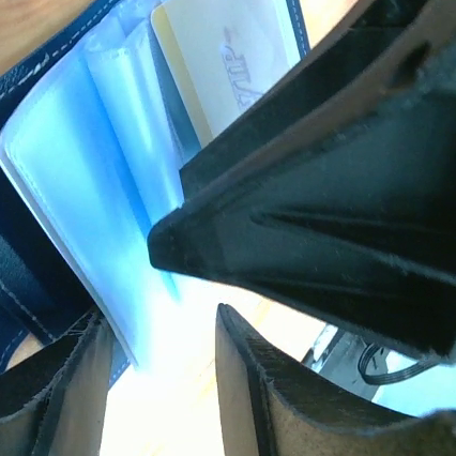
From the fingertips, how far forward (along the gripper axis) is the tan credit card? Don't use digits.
Seven centimetres
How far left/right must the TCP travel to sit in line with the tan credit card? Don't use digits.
Right by two centimetres
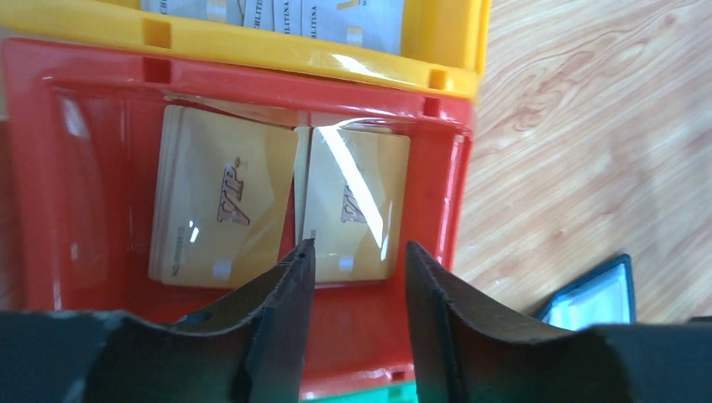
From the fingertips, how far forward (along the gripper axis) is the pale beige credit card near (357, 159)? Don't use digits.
Six centimetres
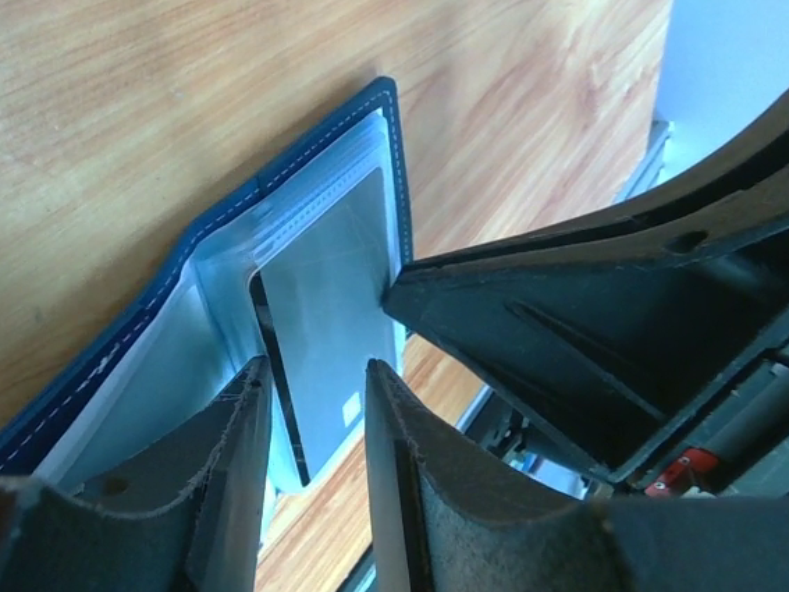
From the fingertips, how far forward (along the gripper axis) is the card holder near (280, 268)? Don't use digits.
Two centimetres
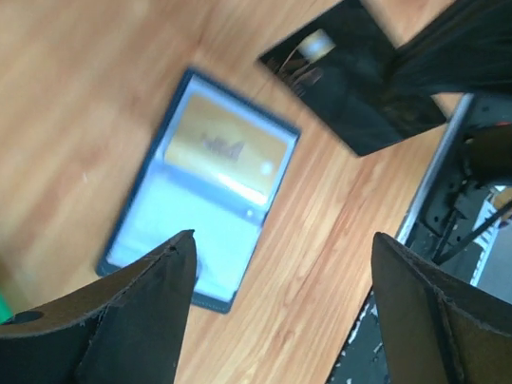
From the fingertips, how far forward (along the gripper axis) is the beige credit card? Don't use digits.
Fourteen centimetres
